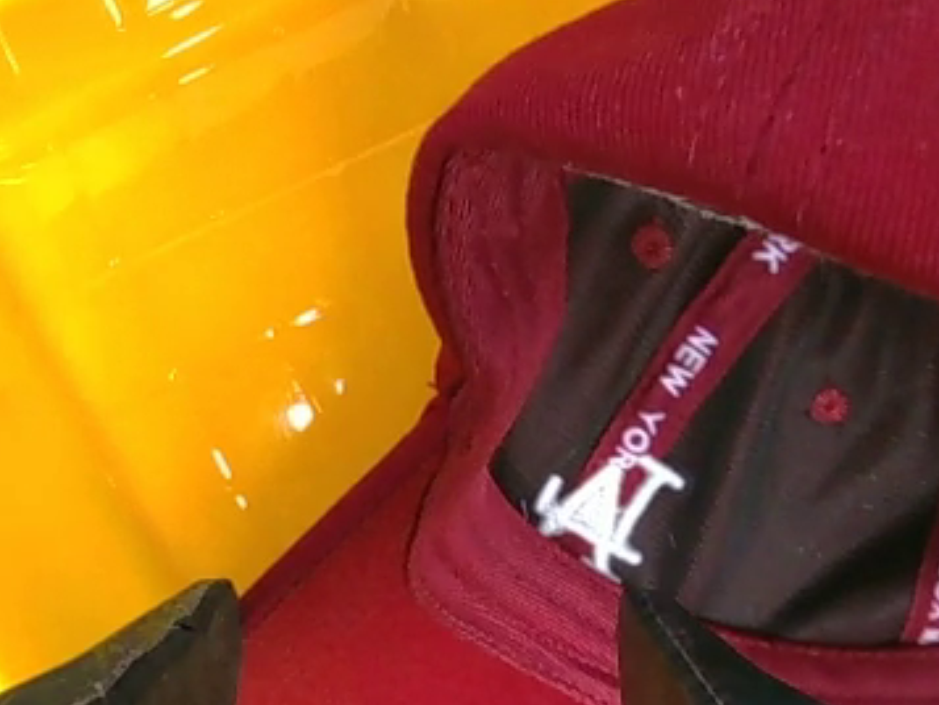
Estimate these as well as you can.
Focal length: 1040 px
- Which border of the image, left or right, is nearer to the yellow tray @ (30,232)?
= left
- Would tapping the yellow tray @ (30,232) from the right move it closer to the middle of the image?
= no
